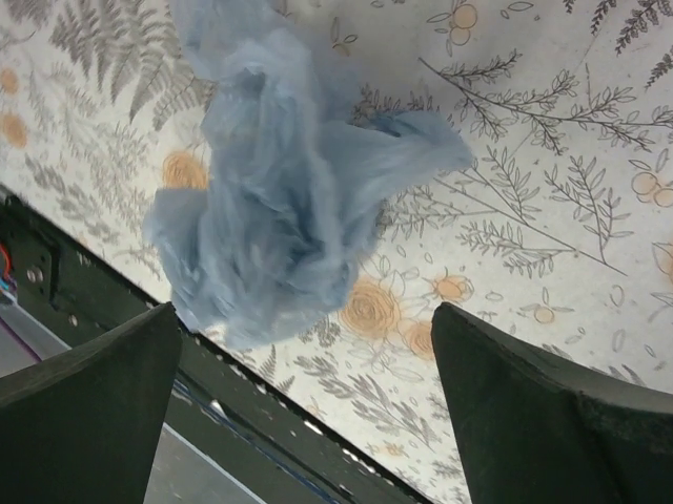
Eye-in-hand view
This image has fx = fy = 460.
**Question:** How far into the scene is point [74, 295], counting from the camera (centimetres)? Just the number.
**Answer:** 39.6

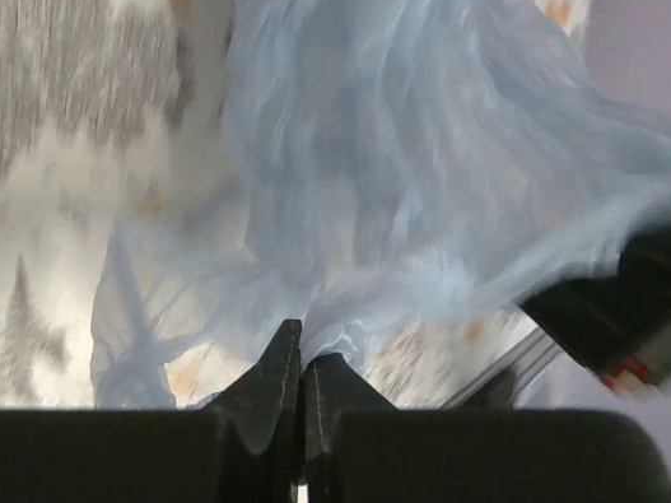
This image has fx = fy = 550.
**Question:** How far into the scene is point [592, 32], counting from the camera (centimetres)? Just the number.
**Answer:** 65.0

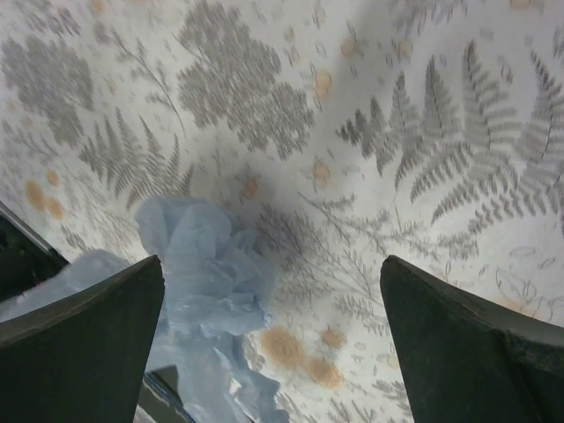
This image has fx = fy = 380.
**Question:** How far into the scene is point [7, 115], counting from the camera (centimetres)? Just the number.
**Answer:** 43.4

